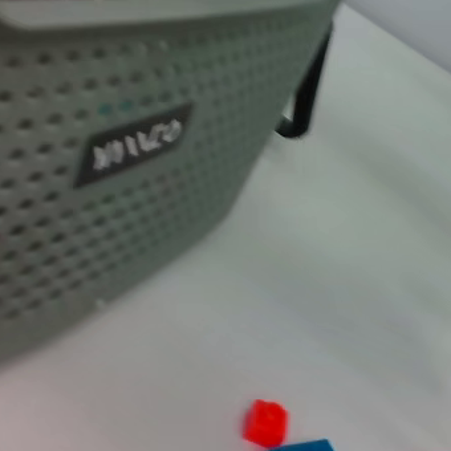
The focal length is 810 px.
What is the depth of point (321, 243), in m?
0.485
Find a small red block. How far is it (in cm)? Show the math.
Location: (264, 427)
Opposite edges: (262, 444), (269, 402)
Span in the image = √((269 - 262)² + (444 - 402)²) = 43 px
Actual span ≈ 1.7 cm
Depth = focal length · actual span / span in the image = 810 · 1.7 / 43 = 32.0 cm
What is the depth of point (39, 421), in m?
0.294
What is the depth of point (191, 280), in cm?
39.8
